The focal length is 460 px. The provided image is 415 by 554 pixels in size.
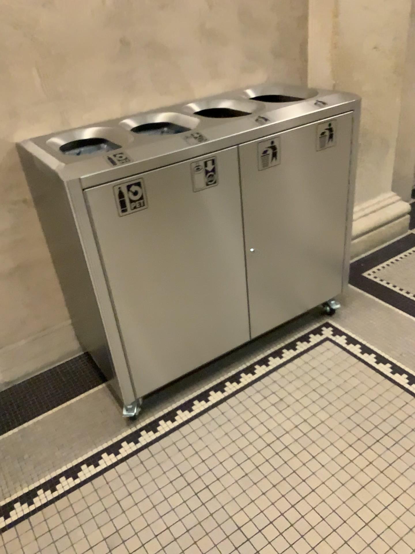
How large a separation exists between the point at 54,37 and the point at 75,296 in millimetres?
1046

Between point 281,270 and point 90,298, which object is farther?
point 90,298

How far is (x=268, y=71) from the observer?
87.0 inches

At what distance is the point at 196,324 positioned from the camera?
5.83 feet

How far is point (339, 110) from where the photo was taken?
1.88 m

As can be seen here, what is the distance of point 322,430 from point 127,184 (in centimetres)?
112

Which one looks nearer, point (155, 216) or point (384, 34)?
point (155, 216)

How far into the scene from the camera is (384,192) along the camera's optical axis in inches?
108

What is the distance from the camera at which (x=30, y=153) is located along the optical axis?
149cm

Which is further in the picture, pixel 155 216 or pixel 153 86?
pixel 153 86

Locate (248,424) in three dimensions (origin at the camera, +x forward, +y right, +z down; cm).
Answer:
(177, 15, 57)

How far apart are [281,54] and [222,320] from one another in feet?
4.32

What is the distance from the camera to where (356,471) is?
155 cm

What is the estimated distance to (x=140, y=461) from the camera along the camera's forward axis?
5.48ft

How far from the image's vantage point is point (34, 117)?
1.71 metres

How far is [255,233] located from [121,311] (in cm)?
59

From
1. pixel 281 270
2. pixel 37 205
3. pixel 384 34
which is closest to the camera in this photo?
pixel 37 205

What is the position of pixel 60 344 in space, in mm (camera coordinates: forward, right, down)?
(2156, -688, 319)

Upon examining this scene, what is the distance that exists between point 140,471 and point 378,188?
2044 millimetres

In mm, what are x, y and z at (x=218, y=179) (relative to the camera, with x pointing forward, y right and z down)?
(1564, 34, -323)

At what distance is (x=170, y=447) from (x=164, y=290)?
0.59 m

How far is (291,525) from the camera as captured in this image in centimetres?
141

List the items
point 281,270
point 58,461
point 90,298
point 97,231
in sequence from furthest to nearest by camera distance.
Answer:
point 90,298, point 281,270, point 58,461, point 97,231
